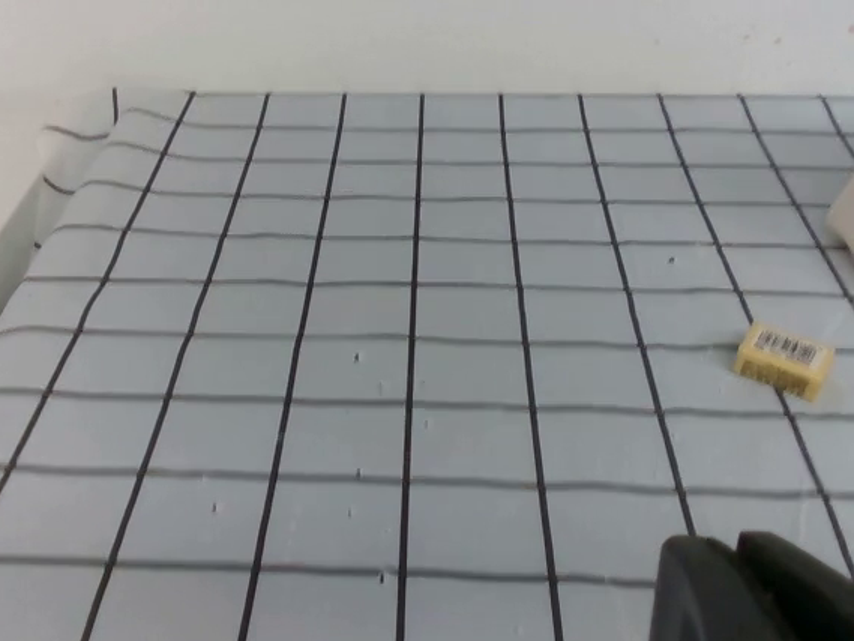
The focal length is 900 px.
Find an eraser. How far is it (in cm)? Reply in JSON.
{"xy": [778, 359], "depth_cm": 36.2}
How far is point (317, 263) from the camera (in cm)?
44.2
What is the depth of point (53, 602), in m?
0.30
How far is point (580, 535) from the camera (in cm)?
31.2
